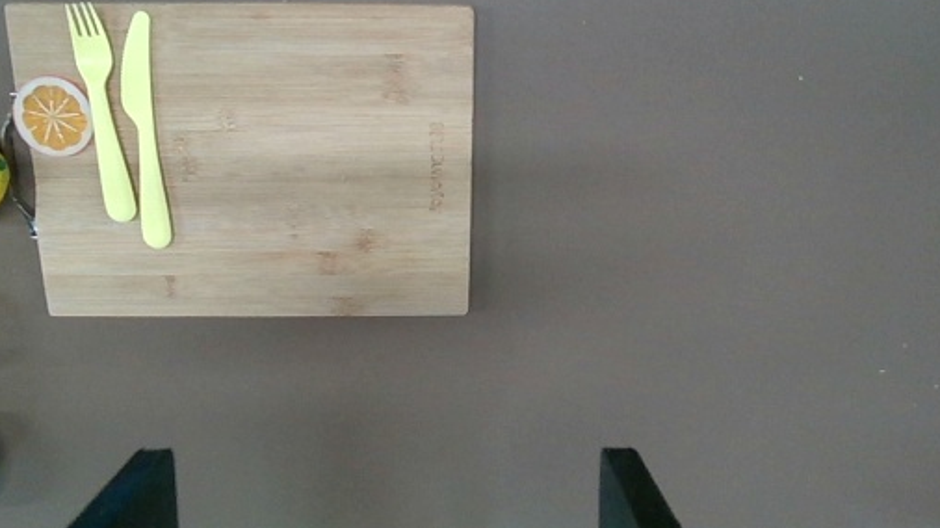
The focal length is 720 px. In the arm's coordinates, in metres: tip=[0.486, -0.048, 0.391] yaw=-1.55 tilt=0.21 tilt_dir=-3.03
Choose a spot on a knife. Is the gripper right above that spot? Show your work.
Knife: at (138, 58)
Where the gripper would land: (409, 126)
Gap right in the image ≈ -0.190 m
Gap up in the image ≈ 0.055 m
Image right, in the arm's axes = (cos(yaw), sin(yaw)) = (cos(-1.55), sin(-1.55)) = (0.021, -1.000)
Image up, in the arm's axes = (-sin(yaw), cos(yaw)) = (1.000, 0.021)
Move = gap right × image right + gap up × image up = -0.190 × (0.021, -1.000) + 0.055 × (1.000, 0.021) = (0.051, 0.191) m
Goal = tip + move = (0.486, -0.048) + (0.051, 0.191) = (0.537, 0.143) m
Length of the move = √(0.051² + 0.191²) = 0.198 m
Lined up (within 0.02 m)? 0.198 ≥ 0.02, so no
